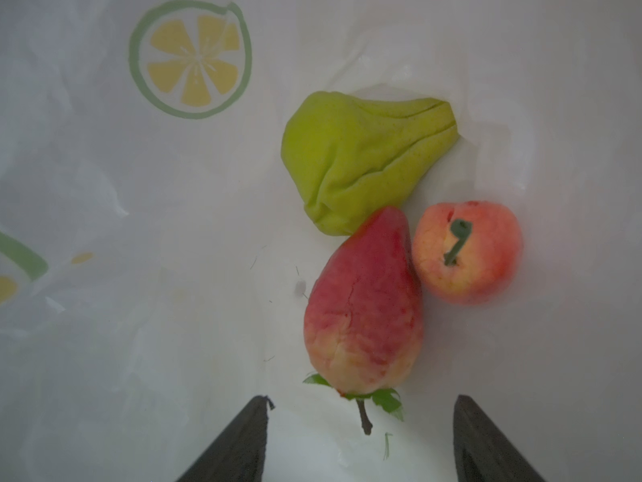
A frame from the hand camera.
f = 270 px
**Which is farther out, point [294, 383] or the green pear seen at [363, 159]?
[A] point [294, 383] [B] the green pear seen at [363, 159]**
[A]

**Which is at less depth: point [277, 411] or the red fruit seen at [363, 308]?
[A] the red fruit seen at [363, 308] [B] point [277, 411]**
[A]

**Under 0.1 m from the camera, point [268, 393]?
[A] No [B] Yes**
[A]

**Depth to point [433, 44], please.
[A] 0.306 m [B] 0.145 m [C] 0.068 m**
[B]

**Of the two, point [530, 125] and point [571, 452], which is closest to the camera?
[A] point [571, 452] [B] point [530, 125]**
[A]

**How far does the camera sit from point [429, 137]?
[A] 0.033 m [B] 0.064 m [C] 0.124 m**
[C]

